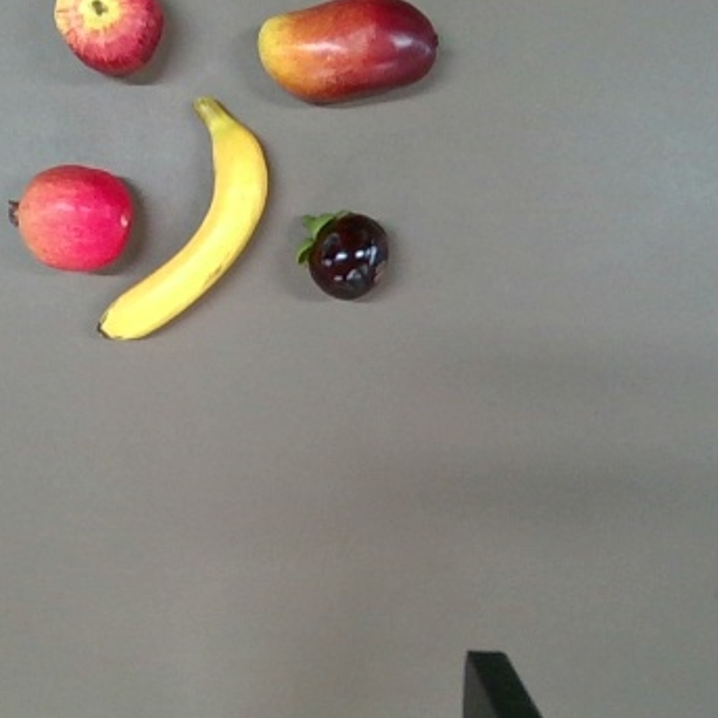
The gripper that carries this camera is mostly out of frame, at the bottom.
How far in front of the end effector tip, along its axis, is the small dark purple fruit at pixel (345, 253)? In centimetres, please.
Around 41.4 centimetres.
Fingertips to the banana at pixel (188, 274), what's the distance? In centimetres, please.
Around 45.0 centimetres.
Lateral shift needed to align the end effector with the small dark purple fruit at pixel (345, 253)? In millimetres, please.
58 millimetres right.
